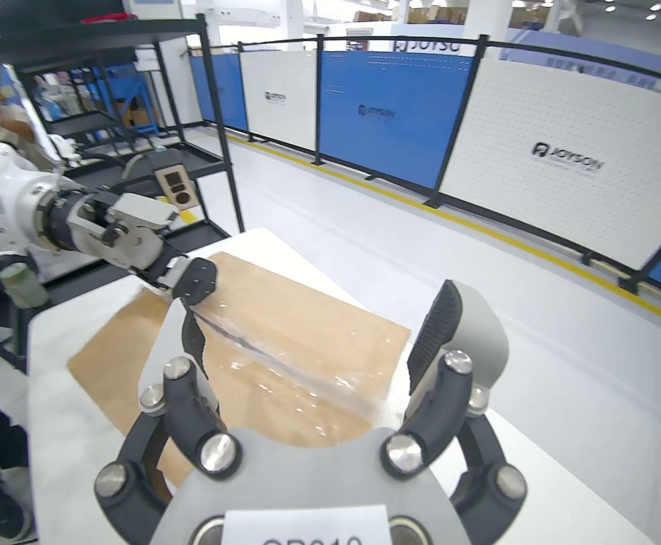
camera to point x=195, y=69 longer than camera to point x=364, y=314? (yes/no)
Yes
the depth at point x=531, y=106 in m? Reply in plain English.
The depth at point x=531, y=106 is 1.43 m.
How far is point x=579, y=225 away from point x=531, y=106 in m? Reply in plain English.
The distance of point x=579, y=225 from point x=531, y=106 is about 0.85 m.
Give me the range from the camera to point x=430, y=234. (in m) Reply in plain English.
The range from the camera to point x=430, y=234 is 1.77 m.
